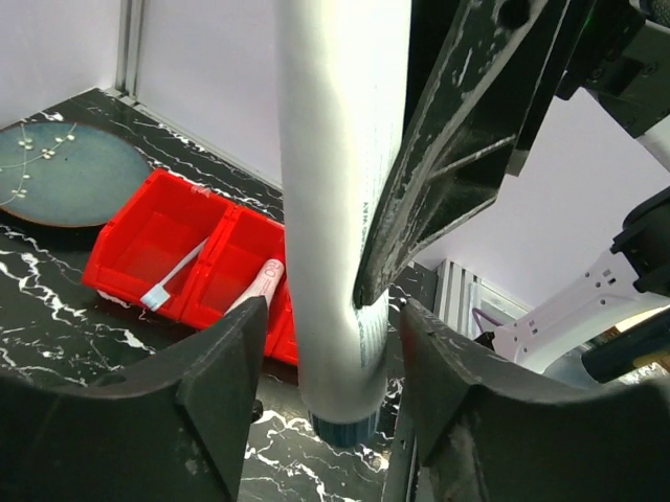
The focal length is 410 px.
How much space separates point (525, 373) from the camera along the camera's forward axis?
81 mm

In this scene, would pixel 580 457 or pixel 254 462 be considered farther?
pixel 254 462

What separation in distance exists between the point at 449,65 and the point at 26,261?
56.2 cm

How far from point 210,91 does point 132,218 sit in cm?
35.9

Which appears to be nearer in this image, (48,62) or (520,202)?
(48,62)

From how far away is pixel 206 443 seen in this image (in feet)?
0.27

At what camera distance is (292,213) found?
9.2 cm

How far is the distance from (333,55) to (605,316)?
1.526ft

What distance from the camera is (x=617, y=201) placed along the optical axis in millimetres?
703

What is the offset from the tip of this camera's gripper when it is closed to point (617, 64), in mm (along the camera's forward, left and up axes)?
(41, -134, 109)

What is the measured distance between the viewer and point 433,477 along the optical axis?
101mm

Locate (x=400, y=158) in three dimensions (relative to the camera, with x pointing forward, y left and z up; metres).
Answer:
(0.104, -0.016, 0.025)

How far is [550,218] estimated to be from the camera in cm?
75.3

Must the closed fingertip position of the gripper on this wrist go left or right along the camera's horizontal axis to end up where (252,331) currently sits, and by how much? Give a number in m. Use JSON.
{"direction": "left", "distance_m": 0.024}

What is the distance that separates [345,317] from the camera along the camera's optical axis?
10.5 centimetres

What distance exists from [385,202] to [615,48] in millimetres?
165

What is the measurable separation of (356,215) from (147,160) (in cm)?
68.4

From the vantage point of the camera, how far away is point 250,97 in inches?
29.84

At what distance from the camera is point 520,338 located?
507 mm

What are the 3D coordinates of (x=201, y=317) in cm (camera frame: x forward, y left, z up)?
(50.0, 16.6, -7.7)

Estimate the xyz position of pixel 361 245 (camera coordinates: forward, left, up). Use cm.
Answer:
(9.7, -0.6, 0.2)

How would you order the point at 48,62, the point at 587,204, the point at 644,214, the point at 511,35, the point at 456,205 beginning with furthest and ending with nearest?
1. the point at 587,204
2. the point at 48,62
3. the point at 644,214
4. the point at 456,205
5. the point at 511,35

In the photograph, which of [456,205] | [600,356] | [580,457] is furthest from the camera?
[600,356]

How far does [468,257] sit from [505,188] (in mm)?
175

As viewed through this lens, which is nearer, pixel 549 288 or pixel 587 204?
pixel 587 204

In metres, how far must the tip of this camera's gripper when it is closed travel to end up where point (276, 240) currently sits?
0.48

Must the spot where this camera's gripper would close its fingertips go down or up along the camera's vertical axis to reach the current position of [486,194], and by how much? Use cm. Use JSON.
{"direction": "up", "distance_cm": 4.2}
